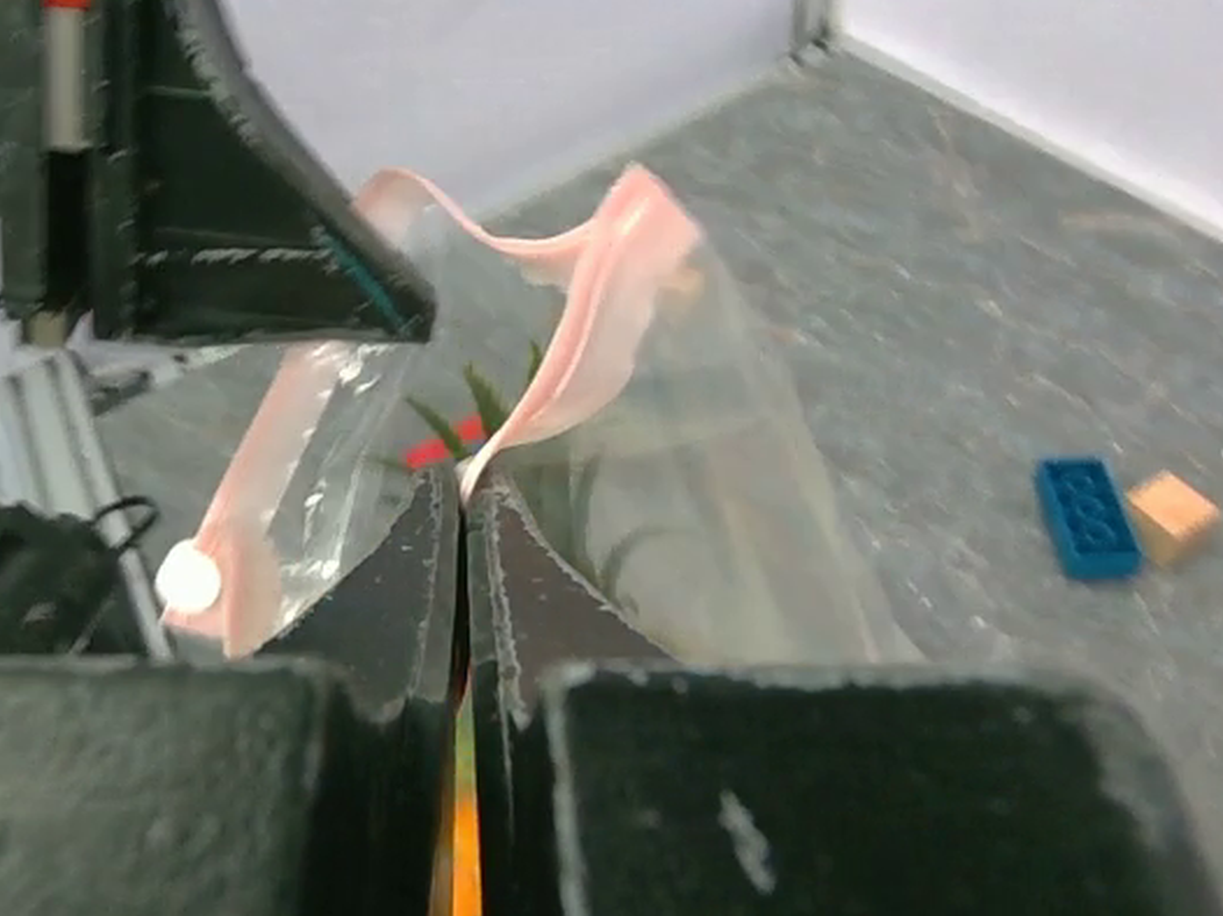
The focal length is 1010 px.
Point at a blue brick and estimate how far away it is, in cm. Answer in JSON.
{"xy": [1086, 521], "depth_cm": 51.1}
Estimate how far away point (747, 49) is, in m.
0.936
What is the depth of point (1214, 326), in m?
0.603
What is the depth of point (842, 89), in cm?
83.6
